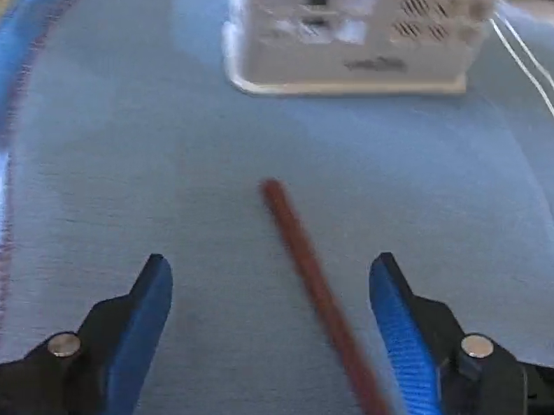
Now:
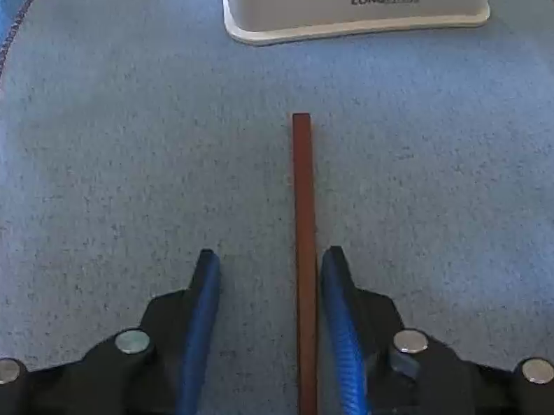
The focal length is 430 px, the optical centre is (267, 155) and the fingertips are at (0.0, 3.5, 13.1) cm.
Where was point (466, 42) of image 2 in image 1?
[443, 108]
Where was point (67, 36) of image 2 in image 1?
[81, 66]
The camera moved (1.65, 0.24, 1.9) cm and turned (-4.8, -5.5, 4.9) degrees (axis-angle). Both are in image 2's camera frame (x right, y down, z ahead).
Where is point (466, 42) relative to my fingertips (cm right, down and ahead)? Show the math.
Match in image 1: (443, 108)
Lens distortion: too large to triangulate
Depth ≈ 18.5 cm
Right of the camera ≈ 9.5 cm
Down from the camera ≈ -5.4 cm
Offset = (right, down, depth) - fingertips = (9.5, -5.4, 18.5) - (0.0, 3.5, 13.1) = (9.5, -8.9, 5.4) cm
Between the fingers? no
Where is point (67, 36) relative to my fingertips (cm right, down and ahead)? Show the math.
Match in image 1: (81, 66)
Lens distortion: too large to triangulate
Depth ≈ 18.4 cm
Right of the camera ≈ -9.6 cm
Down from the camera ≈ -5.7 cm
Offset = (right, down, depth) - fingertips = (-9.6, -5.7, 18.4) - (0.0, 3.5, 13.1) = (-9.6, -9.2, 5.3) cm
Between the fingers? no
